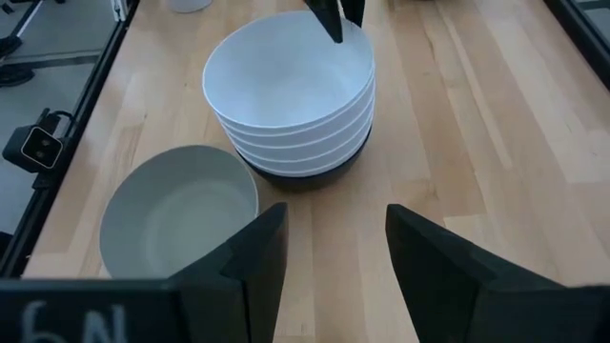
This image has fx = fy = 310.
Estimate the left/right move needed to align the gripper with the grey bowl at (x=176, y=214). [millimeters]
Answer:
The lateral move that lines the hand up with the grey bowl at (x=176, y=214) is 160 mm left.
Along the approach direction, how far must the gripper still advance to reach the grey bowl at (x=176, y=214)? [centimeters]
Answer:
The along-axis distance from the fingertips to the grey bowl at (x=176, y=214) works out to 21.6 cm.
